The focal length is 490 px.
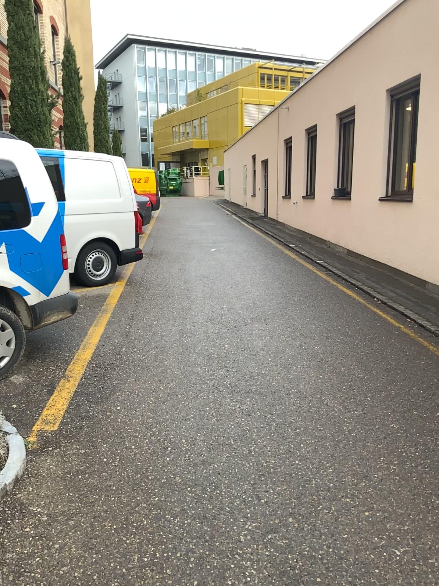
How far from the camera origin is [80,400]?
340cm

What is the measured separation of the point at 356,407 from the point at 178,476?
1439 millimetres

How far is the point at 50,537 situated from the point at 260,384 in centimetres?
196

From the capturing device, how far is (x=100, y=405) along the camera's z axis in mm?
3344

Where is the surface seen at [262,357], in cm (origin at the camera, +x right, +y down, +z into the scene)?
(39, 62, 430)

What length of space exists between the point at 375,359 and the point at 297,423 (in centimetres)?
151

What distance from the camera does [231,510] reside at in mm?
2303

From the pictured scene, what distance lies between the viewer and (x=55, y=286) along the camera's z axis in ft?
13.2

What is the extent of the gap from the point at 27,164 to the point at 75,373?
1.68 m

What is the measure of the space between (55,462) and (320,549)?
146 cm

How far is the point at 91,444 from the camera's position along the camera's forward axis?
2850mm

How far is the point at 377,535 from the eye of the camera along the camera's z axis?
7.08ft

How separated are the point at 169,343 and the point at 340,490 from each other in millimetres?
2397

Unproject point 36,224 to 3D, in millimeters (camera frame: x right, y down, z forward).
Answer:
(-1458, -498, 3891)

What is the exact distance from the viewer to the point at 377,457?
2766 millimetres

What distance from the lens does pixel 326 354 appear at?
441 cm

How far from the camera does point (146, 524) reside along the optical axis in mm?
2211

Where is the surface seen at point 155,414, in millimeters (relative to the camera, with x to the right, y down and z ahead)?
(-420, 851, 3238)
